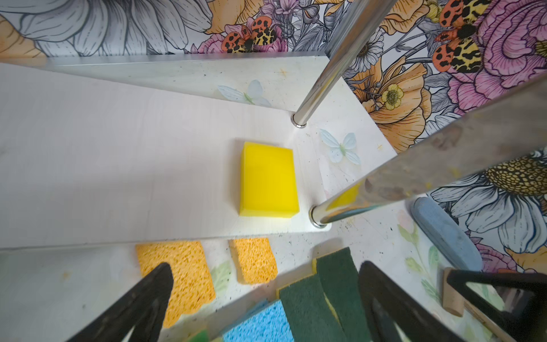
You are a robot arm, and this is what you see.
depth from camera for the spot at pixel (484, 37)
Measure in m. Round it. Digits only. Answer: 0.38
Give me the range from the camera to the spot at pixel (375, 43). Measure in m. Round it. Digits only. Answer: 0.55
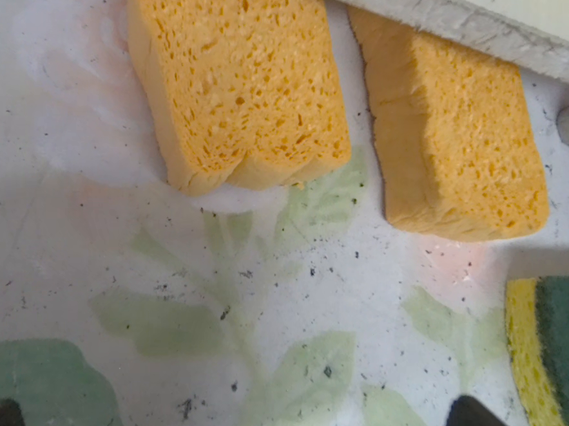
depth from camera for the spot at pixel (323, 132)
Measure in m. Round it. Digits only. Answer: 0.14
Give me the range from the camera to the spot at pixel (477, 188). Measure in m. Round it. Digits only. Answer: 0.16
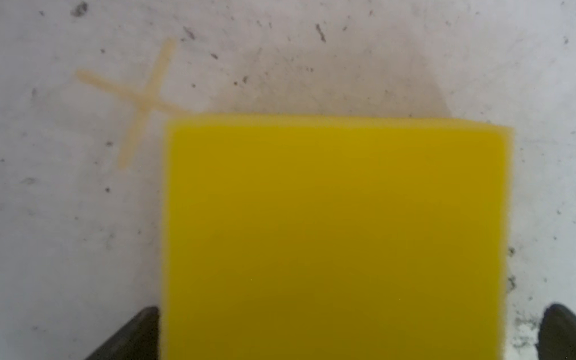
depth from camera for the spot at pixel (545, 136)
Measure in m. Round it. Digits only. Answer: 0.10
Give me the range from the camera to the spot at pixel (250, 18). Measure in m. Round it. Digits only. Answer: 0.10
